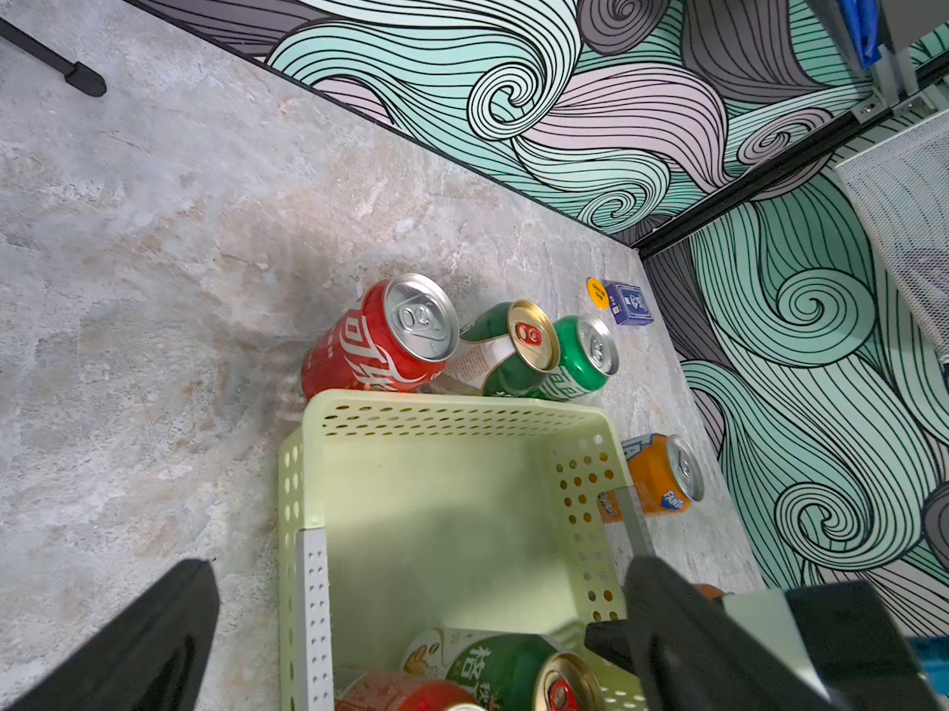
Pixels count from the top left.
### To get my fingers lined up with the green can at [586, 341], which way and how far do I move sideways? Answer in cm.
My estimate is 13.8 centimetres to the right.

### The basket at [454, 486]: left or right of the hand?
Right.

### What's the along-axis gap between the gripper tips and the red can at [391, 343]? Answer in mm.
148 millimetres from the fingertips.

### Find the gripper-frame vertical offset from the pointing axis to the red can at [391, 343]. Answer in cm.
Move the gripper 2.2 centimetres down.

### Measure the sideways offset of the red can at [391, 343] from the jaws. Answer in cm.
Just about 1.6 centimetres to the left.

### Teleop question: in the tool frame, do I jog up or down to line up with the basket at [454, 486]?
Move down.

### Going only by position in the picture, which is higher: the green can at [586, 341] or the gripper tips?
In the picture, the green can at [586, 341] appears higher than the gripper tips.

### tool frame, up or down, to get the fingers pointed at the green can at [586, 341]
It's down.

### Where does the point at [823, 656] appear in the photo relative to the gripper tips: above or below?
In the photo, the point at [823, 656] is below the gripper tips.

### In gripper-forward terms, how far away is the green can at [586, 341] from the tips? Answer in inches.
Looks like 9.9 inches.

